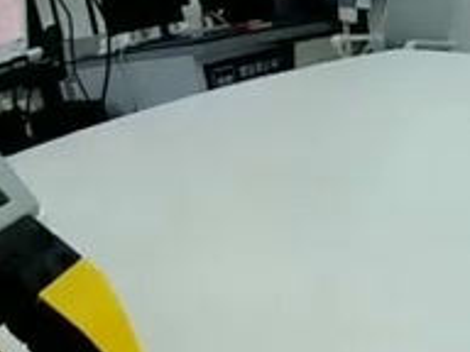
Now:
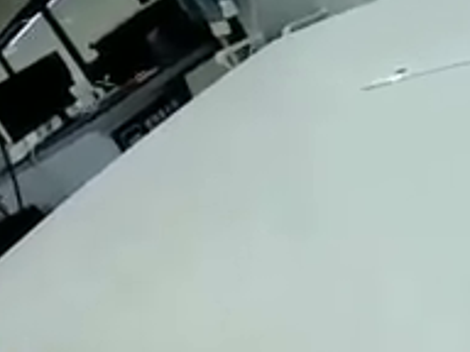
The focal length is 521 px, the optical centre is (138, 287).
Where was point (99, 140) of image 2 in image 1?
[190, 66]
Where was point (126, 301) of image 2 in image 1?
[193, 229]
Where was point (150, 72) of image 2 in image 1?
[264, 24]
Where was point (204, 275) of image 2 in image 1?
[283, 236]
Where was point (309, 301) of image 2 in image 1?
[387, 309]
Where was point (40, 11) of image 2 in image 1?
out of view
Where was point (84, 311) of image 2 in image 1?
[145, 220]
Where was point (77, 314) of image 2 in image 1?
[136, 220]
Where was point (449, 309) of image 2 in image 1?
out of view
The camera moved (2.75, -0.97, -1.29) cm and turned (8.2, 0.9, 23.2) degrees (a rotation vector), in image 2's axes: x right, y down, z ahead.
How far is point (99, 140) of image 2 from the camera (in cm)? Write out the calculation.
Same point in image 1: (190, 66)
Lens distortion: too large to triangulate
Estimated depth ≈ 210.5 cm
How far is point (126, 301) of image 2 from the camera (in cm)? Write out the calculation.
Same point in image 1: (193, 229)
Lens distortion: small
Corrected for the turn = (193, 229) rotated by (-8.2, -0.9, -23.2) degrees = (172, 287)
Disparity in x = 172 − 126 = 46 px
Pixels from centre = 172 − 138 = 34 px
Depth = (focal length × move right − pixels from centre × move ahead) / disparity = (521 × 2.75 − 34 × (-1.29)) / 46 = (1432.75 − (-43.86)) / 46 = 1476.61 / 46 = 32.1 cm
